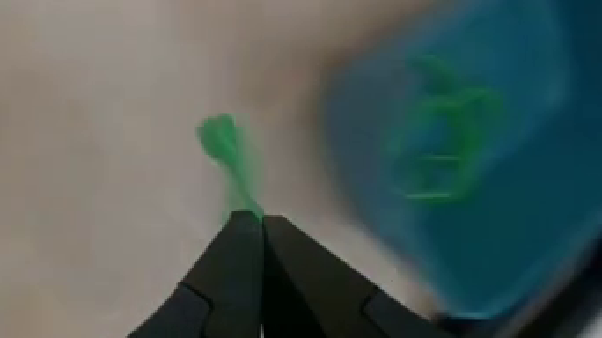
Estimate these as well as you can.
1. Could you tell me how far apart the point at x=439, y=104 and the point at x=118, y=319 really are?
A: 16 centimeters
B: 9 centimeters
A
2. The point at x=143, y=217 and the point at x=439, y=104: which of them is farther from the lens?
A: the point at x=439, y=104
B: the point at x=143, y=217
A
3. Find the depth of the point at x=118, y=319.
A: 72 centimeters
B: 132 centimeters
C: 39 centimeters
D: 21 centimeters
D
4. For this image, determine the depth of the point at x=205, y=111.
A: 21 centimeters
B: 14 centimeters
A
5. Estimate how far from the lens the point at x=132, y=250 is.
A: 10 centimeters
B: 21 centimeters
B
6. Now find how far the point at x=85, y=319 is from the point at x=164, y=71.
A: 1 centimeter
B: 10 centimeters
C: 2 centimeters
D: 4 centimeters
B
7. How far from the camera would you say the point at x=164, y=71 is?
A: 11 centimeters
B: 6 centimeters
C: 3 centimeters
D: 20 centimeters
D
